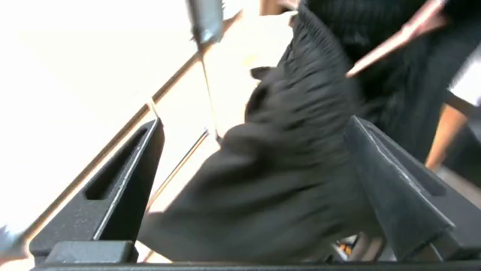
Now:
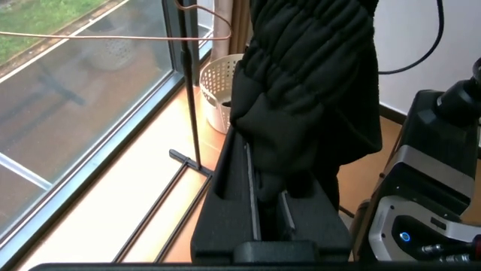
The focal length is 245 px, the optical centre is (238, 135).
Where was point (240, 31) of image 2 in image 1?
out of view
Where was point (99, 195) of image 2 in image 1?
hidden
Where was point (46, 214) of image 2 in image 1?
[78, 170]
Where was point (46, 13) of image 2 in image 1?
out of view
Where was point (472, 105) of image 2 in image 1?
out of view
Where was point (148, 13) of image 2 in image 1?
out of view
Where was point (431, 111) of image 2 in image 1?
out of view
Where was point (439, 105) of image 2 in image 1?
out of view
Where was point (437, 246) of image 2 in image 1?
out of view
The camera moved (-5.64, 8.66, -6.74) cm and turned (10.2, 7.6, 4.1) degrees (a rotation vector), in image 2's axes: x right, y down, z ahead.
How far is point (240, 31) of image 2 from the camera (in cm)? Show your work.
Same point in image 1: out of view, so can't triangulate
Depth by eye ≈ 152.1 cm
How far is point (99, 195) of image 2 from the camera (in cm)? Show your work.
Same point in image 1: hidden, so can't triangulate
Depth by eye ≈ 131.8 cm
